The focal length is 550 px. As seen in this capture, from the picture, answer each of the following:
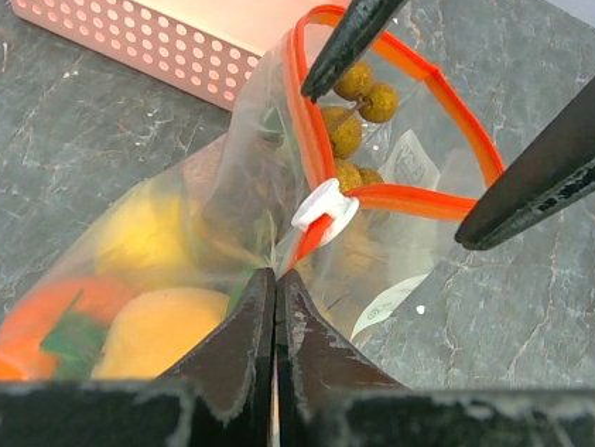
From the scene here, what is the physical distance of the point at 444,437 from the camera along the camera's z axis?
32 millimetres

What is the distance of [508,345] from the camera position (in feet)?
1.352

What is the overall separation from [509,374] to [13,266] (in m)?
0.351

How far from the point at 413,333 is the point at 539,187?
1.014ft

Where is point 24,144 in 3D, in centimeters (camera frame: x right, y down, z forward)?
(-20.6, -5.9, 40.7)

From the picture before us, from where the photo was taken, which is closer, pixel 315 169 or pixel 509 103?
pixel 315 169

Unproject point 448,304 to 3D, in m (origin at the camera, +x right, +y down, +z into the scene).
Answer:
(0.113, 0.061, 0.419)

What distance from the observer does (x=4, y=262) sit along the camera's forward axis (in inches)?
14.17

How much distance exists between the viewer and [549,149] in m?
0.111

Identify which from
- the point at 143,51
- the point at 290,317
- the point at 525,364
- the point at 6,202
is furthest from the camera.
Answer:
the point at 143,51

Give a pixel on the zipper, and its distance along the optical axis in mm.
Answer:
(410, 198), 173 mm

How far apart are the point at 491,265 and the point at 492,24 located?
1.022 ft

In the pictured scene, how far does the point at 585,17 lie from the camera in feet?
2.172

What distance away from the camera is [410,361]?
1.273ft

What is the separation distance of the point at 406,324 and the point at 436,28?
34.4cm

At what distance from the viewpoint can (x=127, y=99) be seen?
1.474ft

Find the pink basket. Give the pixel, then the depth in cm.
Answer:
(127, 19), 41.4 cm

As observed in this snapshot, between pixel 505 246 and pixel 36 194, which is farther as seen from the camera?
pixel 505 246

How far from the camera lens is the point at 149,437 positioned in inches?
1.24
